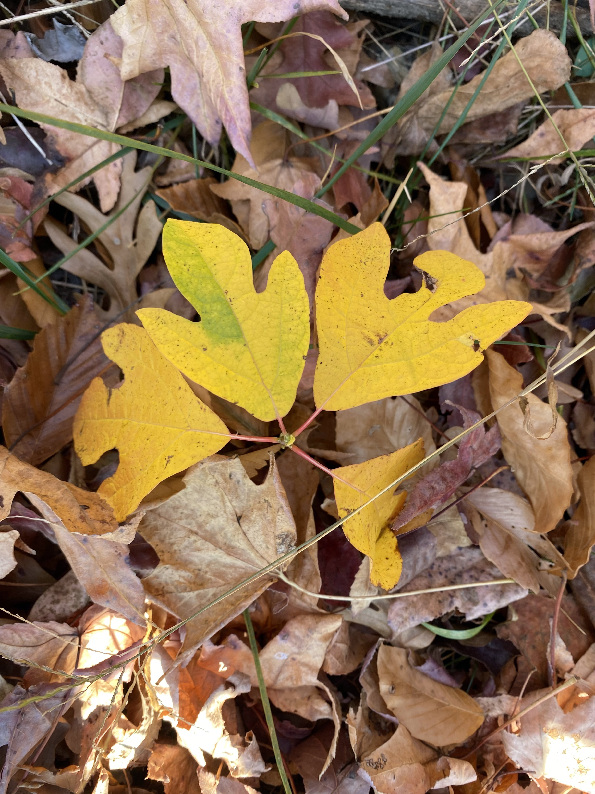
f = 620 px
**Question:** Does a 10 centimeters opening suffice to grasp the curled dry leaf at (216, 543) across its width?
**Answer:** yes

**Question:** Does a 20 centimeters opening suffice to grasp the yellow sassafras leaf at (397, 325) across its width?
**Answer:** yes

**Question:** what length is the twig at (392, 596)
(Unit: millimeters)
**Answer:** Around 109 millimeters, longest side.

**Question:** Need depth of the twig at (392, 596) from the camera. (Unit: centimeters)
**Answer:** Looks like 30.9 centimeters.

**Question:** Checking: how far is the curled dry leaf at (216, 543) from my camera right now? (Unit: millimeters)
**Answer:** 291 millimeters from the camera.

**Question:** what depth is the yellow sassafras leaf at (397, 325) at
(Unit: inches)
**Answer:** About 10.4 inches.

